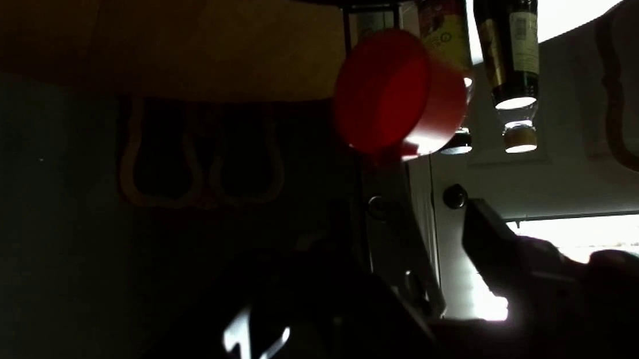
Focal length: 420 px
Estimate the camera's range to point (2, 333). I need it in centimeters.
About 91.2 cm.

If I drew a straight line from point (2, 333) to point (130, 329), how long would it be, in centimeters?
About 35.6 cm.

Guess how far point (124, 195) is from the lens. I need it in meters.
About 1.234 m.

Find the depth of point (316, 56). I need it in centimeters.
About 69.2 cm.

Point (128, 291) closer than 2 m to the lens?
Yes.

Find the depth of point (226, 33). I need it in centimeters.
About 61.6 cm.

